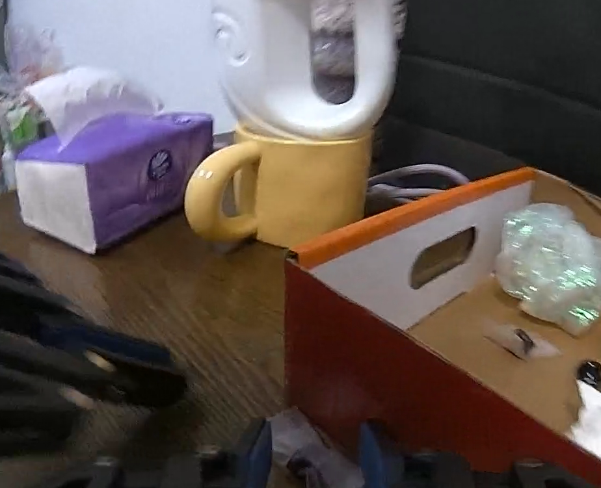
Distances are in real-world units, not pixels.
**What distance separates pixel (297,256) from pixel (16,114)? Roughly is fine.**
Around 65 in.

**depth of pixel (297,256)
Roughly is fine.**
Estimated at 7 in.

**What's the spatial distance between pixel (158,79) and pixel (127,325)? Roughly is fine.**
It's about 34 in.

